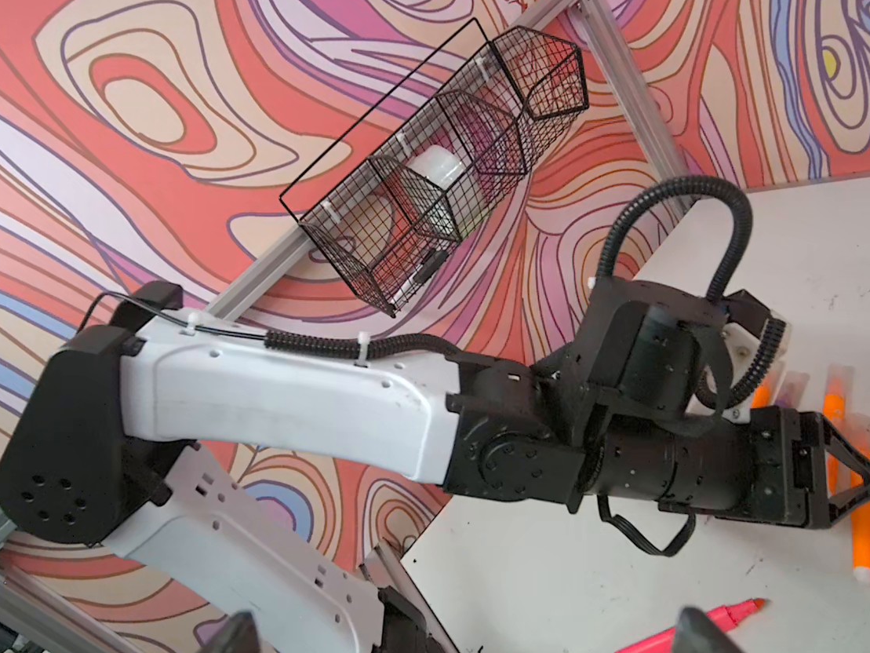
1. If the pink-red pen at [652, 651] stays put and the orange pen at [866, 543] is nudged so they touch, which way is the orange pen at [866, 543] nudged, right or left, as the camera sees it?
left
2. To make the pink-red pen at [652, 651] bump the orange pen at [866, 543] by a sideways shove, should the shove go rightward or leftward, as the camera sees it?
rightward
